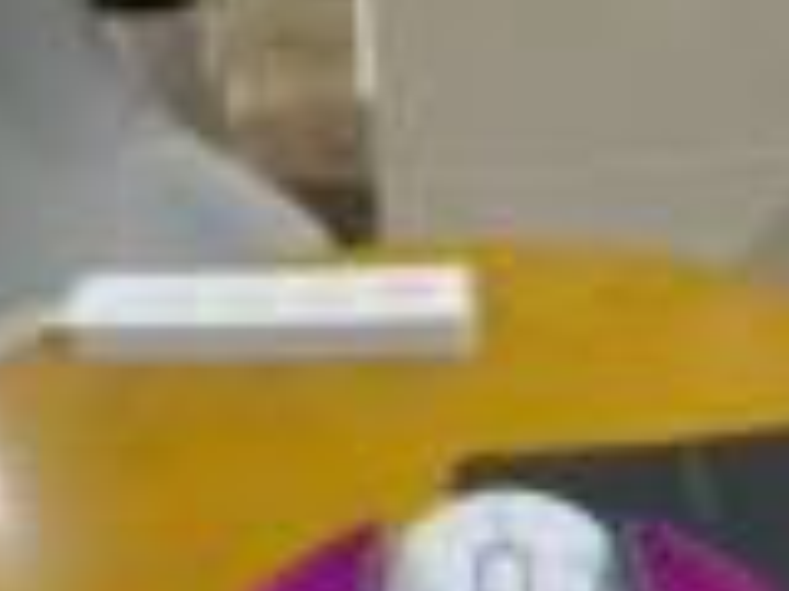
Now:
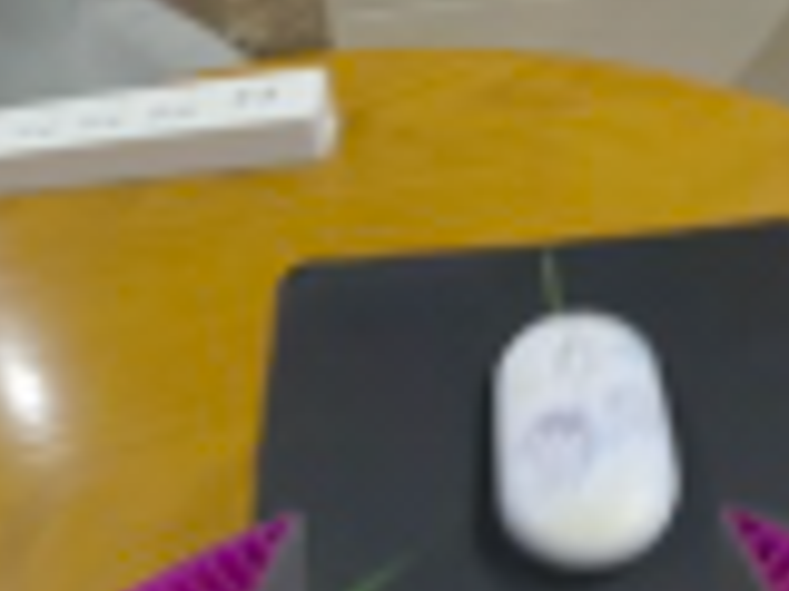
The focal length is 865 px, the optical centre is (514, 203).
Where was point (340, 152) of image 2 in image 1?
[479, 347]
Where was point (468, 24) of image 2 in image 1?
[510, 191]
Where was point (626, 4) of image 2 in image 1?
[657, 178]
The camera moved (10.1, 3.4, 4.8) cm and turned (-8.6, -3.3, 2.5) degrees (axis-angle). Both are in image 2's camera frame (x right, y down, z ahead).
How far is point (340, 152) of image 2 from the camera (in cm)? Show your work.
Same point in image 1: (479, 347)
Lens distortion: small
Without the rotation = (479, 347) rotated by (8.6, 3.3, -2.5) degrees = (532, 216)
Shift in x = 532 - 340 = 192 px
Pixels from centre = 532 - 514 = 18 px
Depth = (focal length × move right - pixels from centre × move ahead) / shift = (865 × 10.1 - 18 × 4.8) / 192 = (8736.5 - 86.4) / 192 = 8650.1 / 192 = 45.1 cm
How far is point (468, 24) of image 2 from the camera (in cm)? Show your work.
Same point in image 1: (510, 191)
Lens distortion: small
Without the rotation = (510, 191) rotated by (8.6, 3.3, -2.5) degrees = (557, 59)
Shift in x = 557 - 468 = 89 px
Pixels from centre = 557 - 514 = 43 px
Depth = (focal length × move right - pixels from centre × move ahead) / shift = (865 × 10.1 - 43 × 4.8) / 89 = (8736.5 - 206.4) / 89 = 8530.1 / 89 = 95.8 cm
